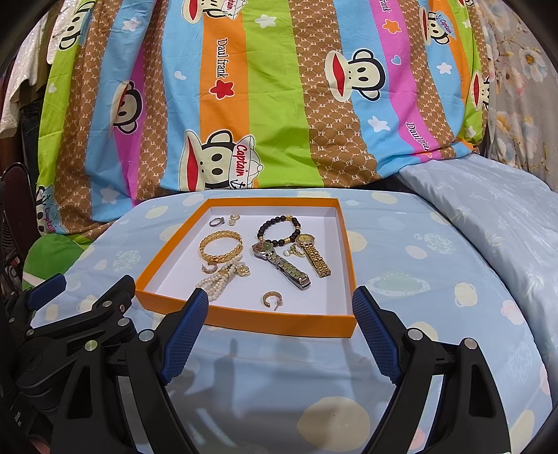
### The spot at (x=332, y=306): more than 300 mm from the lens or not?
No

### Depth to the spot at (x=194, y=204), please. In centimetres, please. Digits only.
39.5

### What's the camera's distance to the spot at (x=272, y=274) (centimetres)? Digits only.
22.9

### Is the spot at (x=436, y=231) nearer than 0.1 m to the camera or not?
No

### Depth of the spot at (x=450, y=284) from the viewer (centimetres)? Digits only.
18.4

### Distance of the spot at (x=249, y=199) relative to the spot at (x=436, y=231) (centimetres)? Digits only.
30.1

